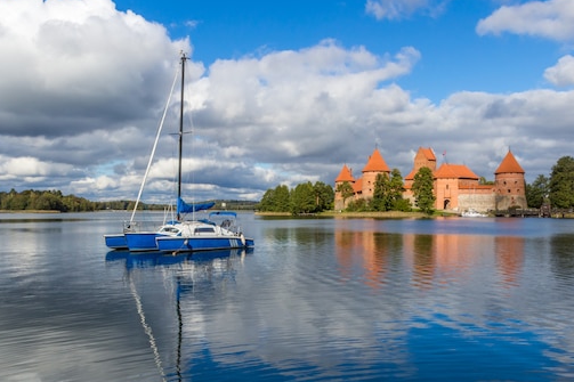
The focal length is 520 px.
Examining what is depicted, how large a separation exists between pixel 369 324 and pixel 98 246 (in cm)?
3339

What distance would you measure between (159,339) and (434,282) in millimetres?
14018

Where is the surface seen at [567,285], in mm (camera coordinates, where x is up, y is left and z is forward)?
(-4073, -12032, 22088)

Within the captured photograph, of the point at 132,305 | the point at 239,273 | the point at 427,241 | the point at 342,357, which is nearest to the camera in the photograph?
the point at 342,357

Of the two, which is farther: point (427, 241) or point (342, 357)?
point (427, 241)

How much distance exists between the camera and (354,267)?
28.7 metres

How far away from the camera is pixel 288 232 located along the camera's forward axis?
65356 mm

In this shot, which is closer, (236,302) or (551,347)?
(551,347)

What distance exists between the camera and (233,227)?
47.1m

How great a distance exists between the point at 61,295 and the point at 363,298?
37.9 feet

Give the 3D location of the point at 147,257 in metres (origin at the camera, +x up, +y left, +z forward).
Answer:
(-4.51, 9.45, 34.82)

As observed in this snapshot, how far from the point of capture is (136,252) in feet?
121

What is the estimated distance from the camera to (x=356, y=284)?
22501 mm

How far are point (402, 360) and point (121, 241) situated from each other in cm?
3144

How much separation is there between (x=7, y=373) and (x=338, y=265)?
2149 centimetres

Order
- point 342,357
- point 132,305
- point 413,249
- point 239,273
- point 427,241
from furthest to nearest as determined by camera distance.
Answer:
point 427,241 → point 413,249 → point 239,273 → point 132,305 → point 342,357

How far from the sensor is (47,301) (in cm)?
1838

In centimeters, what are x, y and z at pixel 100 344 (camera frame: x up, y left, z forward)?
(-378, 456, 1248)

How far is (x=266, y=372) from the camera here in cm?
1048

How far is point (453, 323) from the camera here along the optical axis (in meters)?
14.9

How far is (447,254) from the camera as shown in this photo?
35639 mm

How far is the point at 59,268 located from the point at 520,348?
24.4 m

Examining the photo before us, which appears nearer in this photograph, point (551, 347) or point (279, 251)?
point (551, 347)
